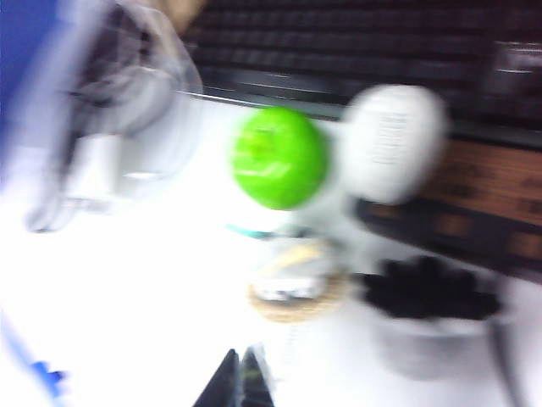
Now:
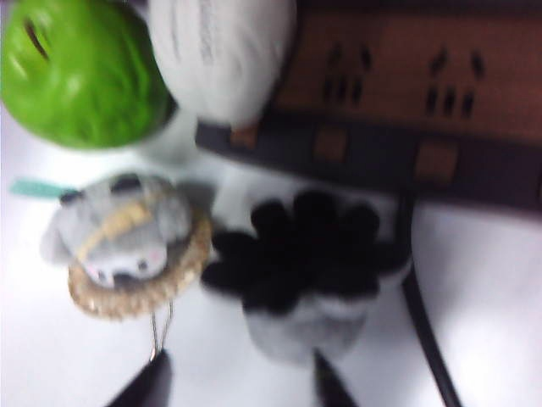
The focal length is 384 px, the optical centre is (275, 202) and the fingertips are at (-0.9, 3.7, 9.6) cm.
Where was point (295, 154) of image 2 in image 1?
[420, 226]
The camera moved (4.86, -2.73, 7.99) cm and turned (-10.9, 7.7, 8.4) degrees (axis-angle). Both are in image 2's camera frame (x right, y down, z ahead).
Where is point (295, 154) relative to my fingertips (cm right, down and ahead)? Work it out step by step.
Same point in image 1: (420, 226)
Lens distortion: small
With the camera's turn undone = (420, 226) rotated by (10.9, -7.7, -8.4) degrees = (361, 136)
Parallax in x = 361 - 295 = 66 px
Pixels from centre = 361 - 275 = 86 px
Depth = (focal length * move right - pixels from centre * move ahead) / parallax = (384 * 4.86 - 86 * 7.99) / 66 = (1866.24 - 687.14) / 66 = 1179.1 / 66 = 17.9 cm
Right of the camera = (x - centre x) * depth / focal length = (295 - 275) * 17.9 / 384 = 0.9 cm
Down from the camera = (y - centre y) * depth / focal length = (154 - 202) * 17.9 / 384 = -2.2 cm
Offset = (right, down, depth) - fingertips = (0.9, -2.2, 17.9) - (-0.9, 3.7, 9.6) = (1.8, -5.9, 8.3) cm
If I closed now, would that point be between the fingertips? no
